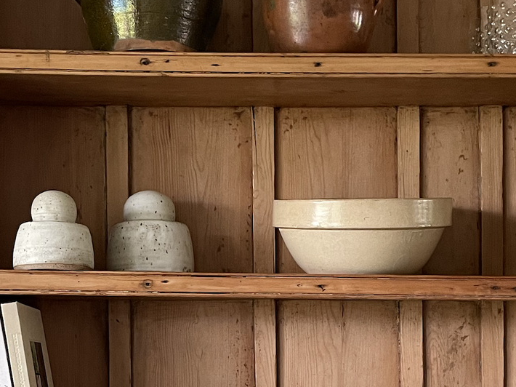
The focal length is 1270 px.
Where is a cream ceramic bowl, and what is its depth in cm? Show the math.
Pixel: (361, 234)
Opposite edges: (280, 233), (442, 233)
Size in the image = 442 - 280 = 162 px
Actual size: about 22.7 cm
Distance from the camera = focal length * actual size / size in the image = 1270 * 22.7 / 162 = 178.0 cm
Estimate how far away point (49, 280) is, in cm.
173.7
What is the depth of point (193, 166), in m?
1.970
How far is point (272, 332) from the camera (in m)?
1.963
